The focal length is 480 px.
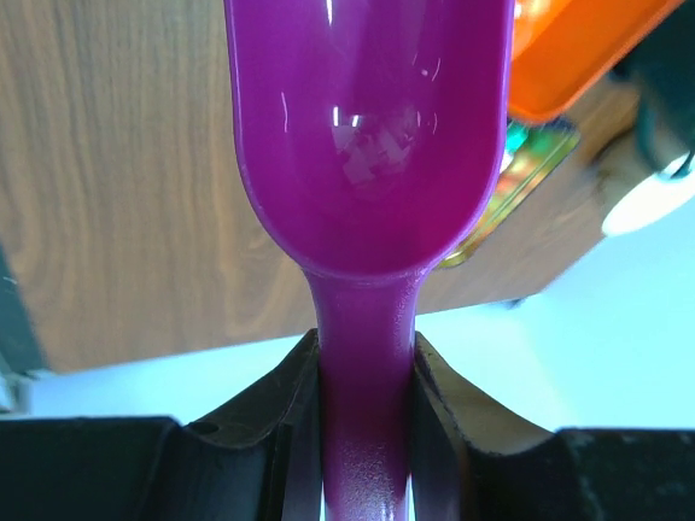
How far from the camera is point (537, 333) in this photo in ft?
2.652

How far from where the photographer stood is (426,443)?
84mm

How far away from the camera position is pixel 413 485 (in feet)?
0.355

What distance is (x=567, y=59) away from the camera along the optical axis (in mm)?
305

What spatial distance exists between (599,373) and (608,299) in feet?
0.380

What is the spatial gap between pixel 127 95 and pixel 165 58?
0.031 meters

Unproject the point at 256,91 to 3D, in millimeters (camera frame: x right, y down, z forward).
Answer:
(-20, -37, 106)

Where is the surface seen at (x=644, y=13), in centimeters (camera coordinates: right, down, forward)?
(17.4, -14.4, 27.1)

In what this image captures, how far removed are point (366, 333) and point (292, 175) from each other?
4.0 cm

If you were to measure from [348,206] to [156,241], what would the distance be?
293 millimetres

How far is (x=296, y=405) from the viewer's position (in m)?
0.084

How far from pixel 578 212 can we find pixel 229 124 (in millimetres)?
453

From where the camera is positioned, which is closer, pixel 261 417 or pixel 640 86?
pixel 261 417

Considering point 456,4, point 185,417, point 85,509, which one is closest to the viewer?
point 85,509

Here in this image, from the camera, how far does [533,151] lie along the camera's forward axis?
36.1cm

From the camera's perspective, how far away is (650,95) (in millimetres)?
311

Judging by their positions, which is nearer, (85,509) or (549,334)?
(85,509)

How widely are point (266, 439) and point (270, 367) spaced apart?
0.584 m

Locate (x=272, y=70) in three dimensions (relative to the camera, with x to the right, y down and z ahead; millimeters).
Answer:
(-16, -42, 106)

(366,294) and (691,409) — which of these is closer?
(366,294)

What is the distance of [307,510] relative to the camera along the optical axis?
8.9cm

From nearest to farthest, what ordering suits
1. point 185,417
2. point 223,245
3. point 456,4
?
1. point 456,4
2. point 223,245
3. point 185,417

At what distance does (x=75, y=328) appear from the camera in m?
0.426
